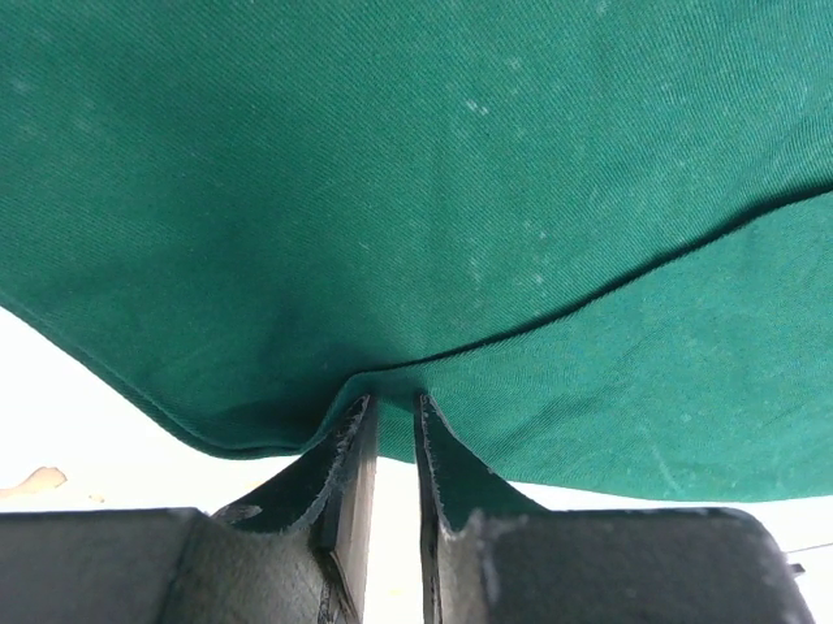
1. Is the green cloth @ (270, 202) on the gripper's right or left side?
left
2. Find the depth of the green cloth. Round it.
about 4 inches
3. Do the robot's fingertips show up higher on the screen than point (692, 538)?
yes
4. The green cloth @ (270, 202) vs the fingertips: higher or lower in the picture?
higher
